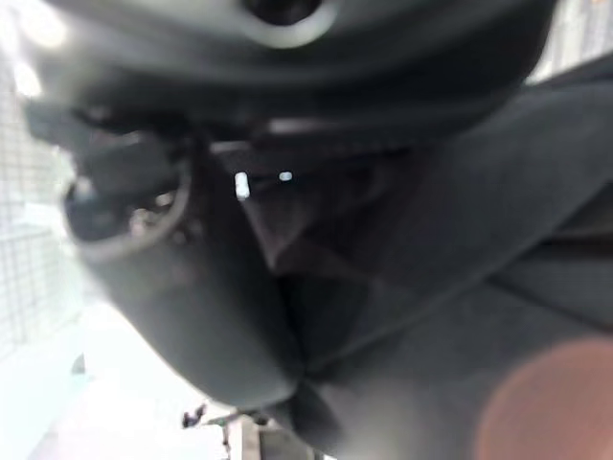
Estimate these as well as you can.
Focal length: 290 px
Need to know the nearer one: point (410, 182) or point (438, 27).
point (438, 27)

How far from the camera would you say point (327, 149) is, in mm? Just the number.
84

What's the distance from my viewpoint to point (191, 284), in mm? Just the number.
64

Check: point (399, 157) nearer than 48 mm to camera? (yes/no)
no

